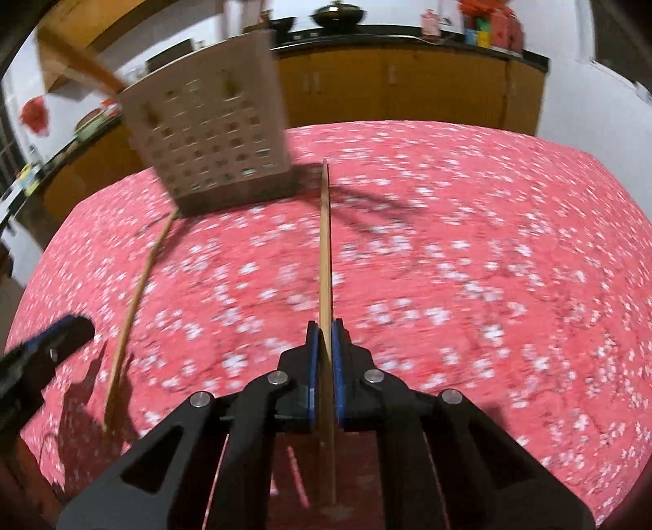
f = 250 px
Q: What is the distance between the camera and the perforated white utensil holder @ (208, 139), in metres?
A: 0.163
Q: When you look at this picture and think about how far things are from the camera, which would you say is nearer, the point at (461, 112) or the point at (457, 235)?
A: point at (457, 235)
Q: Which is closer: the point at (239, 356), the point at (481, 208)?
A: point at (239, 356)
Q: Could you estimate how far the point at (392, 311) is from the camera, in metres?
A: 0.133
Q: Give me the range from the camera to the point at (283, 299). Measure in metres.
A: 0.147
